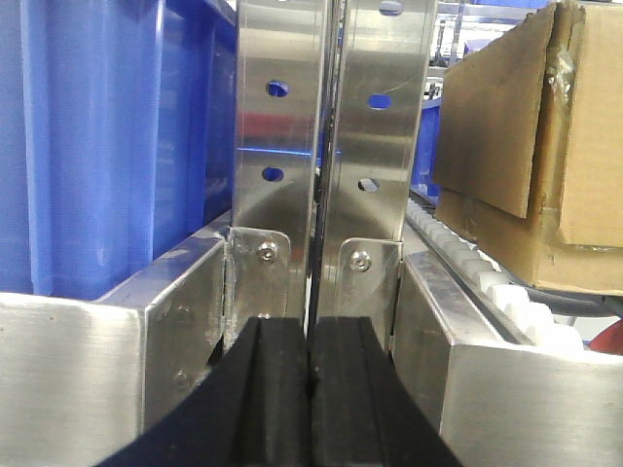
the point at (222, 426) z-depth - 68 mm
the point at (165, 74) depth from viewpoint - 255 mm
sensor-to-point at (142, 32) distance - 227 mm
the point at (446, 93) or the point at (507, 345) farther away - the point at (446, 93)
